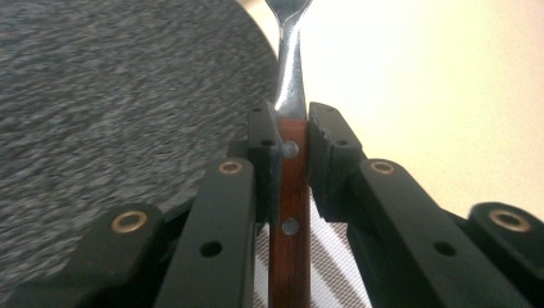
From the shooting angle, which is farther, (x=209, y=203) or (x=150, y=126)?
(x=150, y=126)

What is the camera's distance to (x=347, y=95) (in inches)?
7.42

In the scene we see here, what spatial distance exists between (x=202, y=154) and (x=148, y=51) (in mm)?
69

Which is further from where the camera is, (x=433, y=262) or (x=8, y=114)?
(x=8, y=114)

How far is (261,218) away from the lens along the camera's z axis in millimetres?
89

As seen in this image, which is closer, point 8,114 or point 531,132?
point 8,114

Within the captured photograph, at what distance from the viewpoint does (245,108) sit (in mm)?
158

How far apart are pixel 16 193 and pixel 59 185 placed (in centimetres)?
1.8

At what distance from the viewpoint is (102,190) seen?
141 millimetres

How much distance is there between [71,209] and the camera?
0.447 feet

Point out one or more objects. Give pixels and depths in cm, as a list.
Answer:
- fork (290, 186): 10.0 cm

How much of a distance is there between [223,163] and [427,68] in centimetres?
19.5

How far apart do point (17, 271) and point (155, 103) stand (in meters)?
0.10

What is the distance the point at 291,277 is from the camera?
97 millimetres

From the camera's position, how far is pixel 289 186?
100 mm

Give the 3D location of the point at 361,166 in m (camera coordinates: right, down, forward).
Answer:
(0.025, 0.003, 0.080)

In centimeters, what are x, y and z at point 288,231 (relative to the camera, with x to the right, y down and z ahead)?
(0.6, 2.7, 9.8)

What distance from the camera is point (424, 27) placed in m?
0.22
